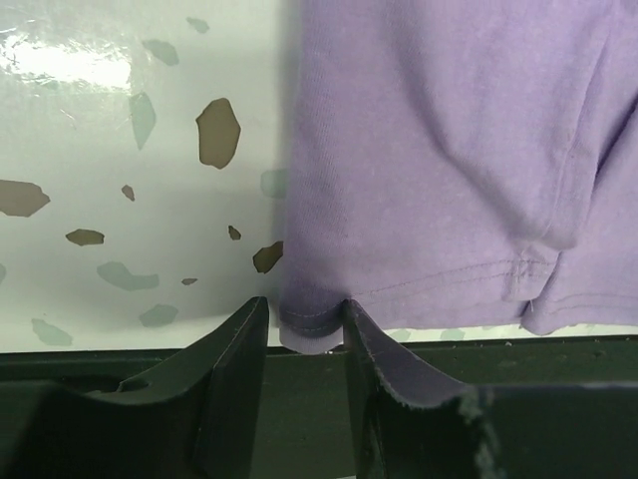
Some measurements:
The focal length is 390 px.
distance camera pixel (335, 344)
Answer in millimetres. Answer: 162
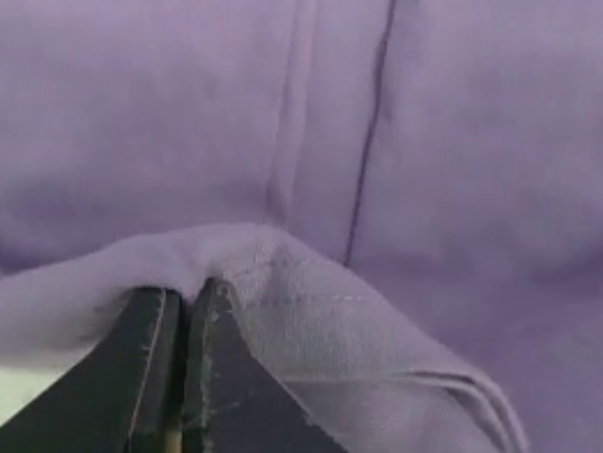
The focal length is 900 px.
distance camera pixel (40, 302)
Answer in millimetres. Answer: 196
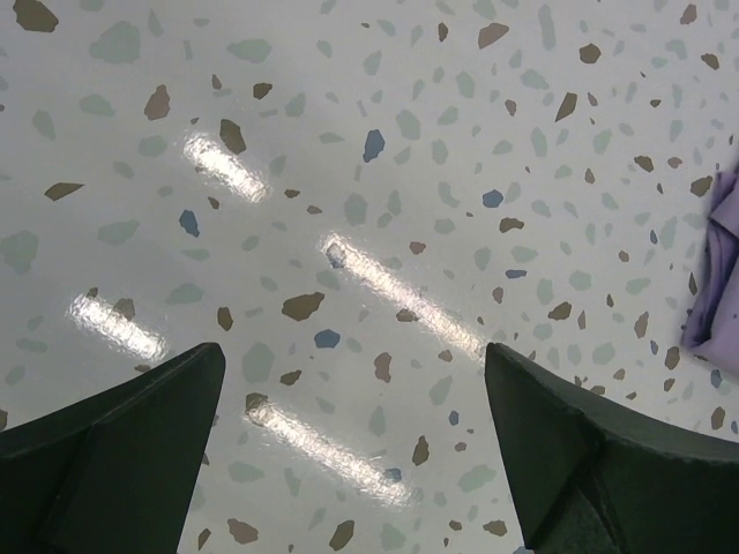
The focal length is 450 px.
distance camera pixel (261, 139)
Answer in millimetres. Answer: 264
